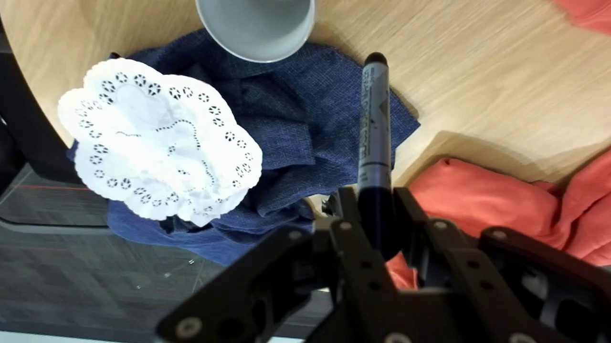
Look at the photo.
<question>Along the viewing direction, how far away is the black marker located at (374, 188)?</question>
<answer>0.164 meters</answer>
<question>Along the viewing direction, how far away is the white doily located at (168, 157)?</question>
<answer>0.415 meters</answer>
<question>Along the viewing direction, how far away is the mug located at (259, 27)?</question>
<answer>0.301 meters</answer>
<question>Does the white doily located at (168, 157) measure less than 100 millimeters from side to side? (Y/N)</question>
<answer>N</answer>
